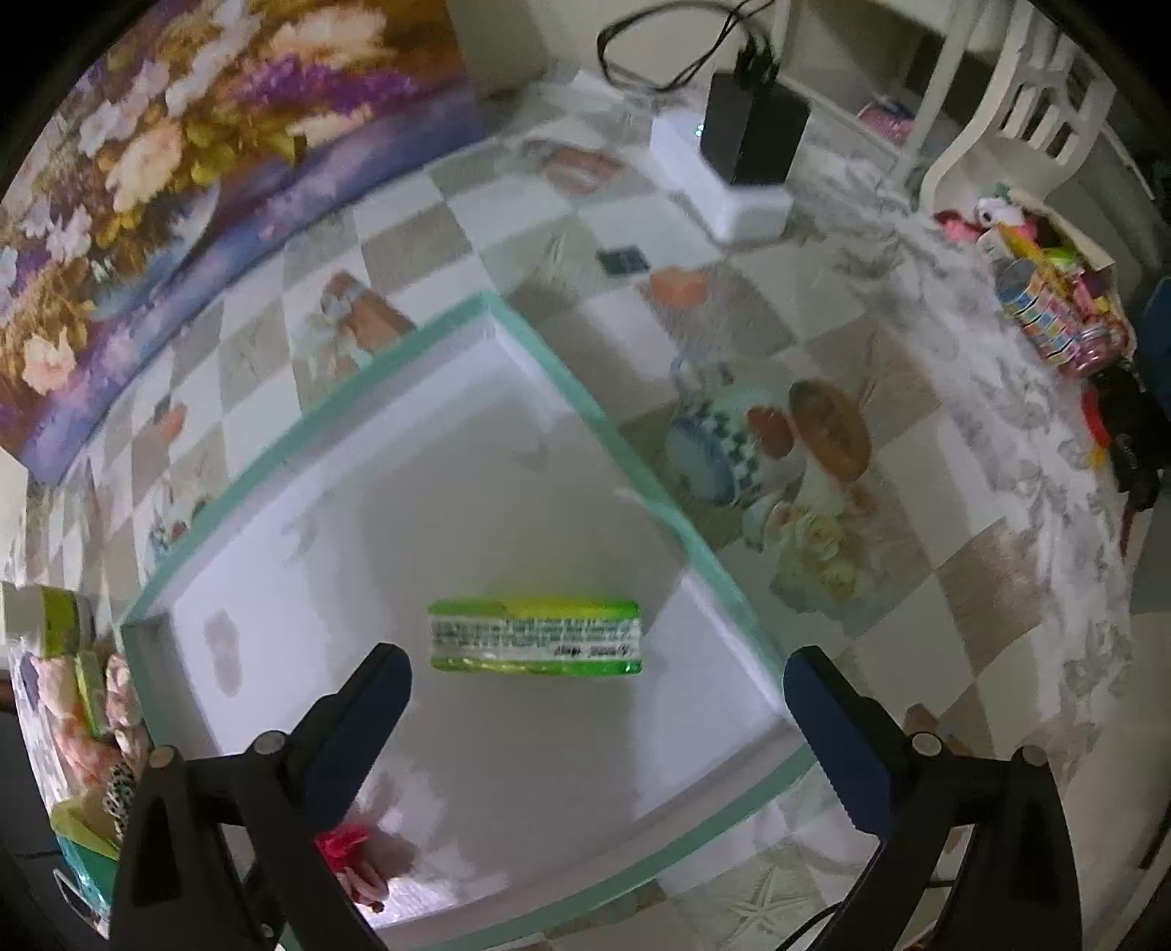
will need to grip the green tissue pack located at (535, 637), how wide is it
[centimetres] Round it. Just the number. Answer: 2
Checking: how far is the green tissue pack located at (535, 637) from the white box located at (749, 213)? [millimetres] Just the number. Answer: 243
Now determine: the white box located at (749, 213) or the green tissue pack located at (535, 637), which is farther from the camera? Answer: white box
